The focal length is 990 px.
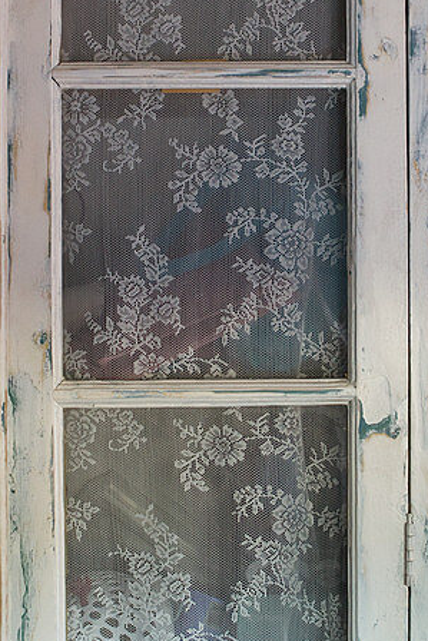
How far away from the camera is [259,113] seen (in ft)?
3.31

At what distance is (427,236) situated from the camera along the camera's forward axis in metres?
0.99

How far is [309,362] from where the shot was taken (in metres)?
1.03

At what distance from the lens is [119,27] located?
101cm

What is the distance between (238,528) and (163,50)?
19.7 inches

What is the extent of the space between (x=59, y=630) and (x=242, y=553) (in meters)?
0.20

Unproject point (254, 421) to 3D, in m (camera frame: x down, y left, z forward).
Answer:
(0.10, -0.04, 1.03)

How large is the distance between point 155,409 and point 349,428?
0.20m

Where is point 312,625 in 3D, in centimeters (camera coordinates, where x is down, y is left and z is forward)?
(31, -10, 104)

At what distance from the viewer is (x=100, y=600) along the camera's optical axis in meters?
1.05

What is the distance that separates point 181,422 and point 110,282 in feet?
0.53

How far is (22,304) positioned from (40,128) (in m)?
0.18

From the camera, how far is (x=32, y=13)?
1.00 meters

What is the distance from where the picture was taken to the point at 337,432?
1.03 m

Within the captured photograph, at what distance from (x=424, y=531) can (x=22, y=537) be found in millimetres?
409

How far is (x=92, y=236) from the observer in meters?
1.03

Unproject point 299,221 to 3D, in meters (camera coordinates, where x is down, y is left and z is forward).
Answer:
(-0.10, -0.09, 1.02)

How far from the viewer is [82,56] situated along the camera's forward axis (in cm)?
102
